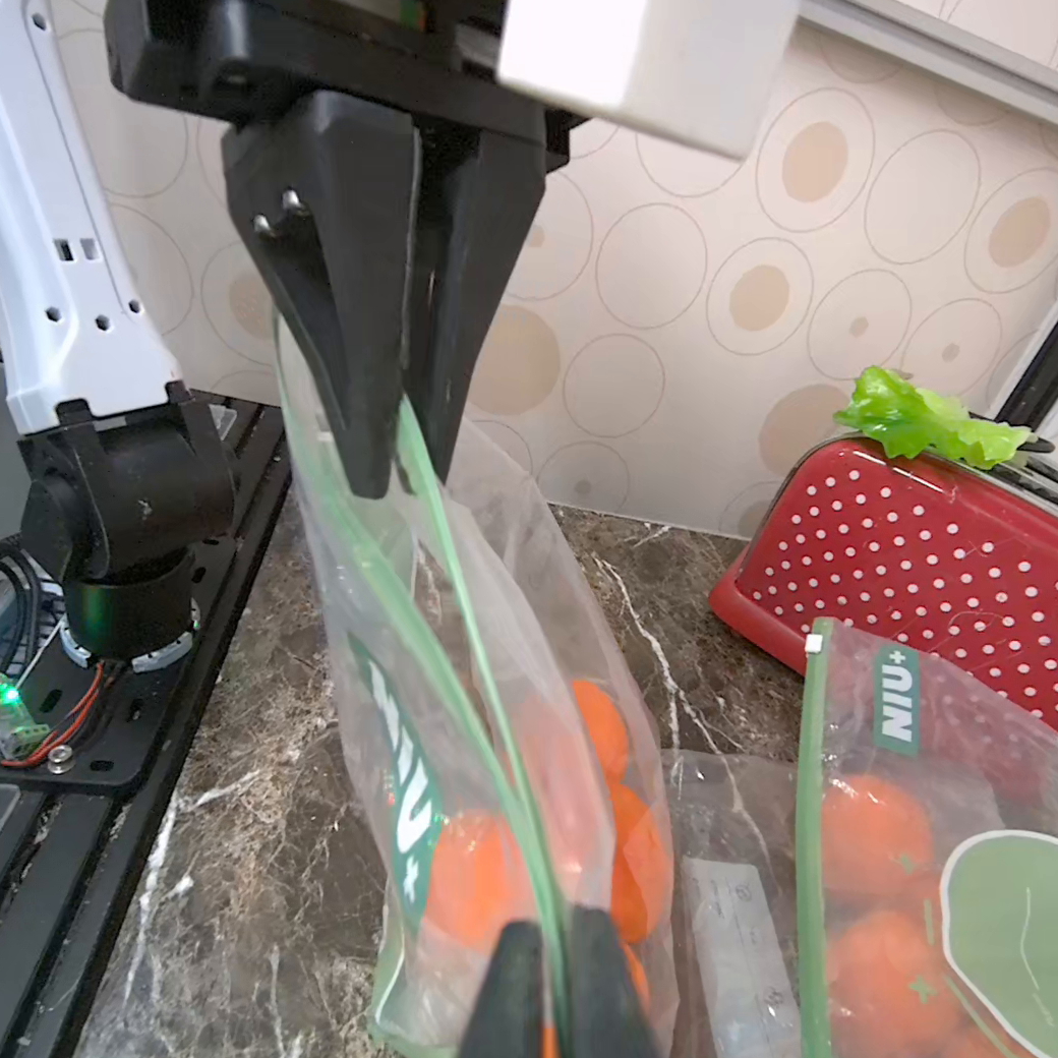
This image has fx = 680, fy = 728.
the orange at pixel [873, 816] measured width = 5.5 centimetres
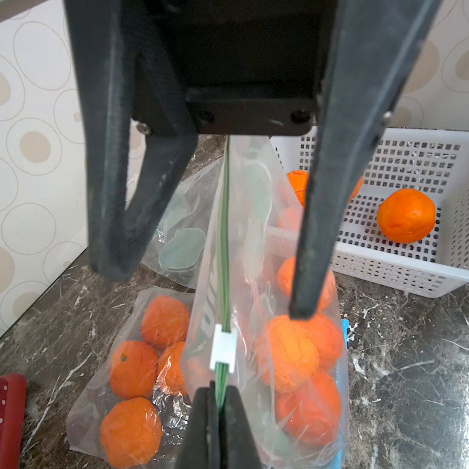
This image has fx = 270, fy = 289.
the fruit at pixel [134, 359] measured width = 6.0 centimetres
